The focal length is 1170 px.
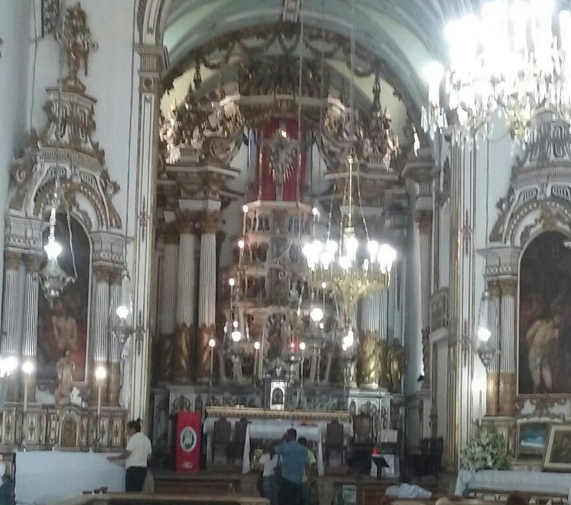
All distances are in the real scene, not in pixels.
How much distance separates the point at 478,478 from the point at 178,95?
12617 mm

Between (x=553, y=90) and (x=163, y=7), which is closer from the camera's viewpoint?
(x=553, y=90)

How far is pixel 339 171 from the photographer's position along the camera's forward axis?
1031 inches

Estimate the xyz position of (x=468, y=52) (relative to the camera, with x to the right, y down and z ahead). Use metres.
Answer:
(1.50, -1.64, 9.54)

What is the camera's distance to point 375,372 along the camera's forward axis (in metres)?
25.2

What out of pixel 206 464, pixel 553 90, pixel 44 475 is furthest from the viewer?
pixel 206 464

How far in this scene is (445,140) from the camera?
2049cm

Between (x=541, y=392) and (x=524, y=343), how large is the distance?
0.75 metres

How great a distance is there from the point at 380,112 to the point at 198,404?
7.52m

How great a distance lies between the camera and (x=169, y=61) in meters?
23.2

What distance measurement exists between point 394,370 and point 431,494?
9233 mm

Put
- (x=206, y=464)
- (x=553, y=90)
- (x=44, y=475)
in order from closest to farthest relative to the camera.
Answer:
1. (x=553, y=90)
2. (x=44, y=475)
3. (x=206, y=464)

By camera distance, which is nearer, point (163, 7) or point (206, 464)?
point (163, 7)

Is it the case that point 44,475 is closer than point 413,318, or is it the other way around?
point 44,475

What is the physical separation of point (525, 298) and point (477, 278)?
79 centimetres

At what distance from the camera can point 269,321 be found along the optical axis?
82.4 ft

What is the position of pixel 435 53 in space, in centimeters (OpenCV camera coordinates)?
(276, -366, 2145)

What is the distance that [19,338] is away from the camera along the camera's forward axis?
1647 centimetres

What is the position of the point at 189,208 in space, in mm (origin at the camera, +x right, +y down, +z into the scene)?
(-2101, -961, 25644)

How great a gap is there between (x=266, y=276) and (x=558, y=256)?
29.4ft

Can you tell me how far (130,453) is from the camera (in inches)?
573

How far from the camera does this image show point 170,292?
2537 cm

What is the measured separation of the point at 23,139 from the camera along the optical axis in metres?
17.2
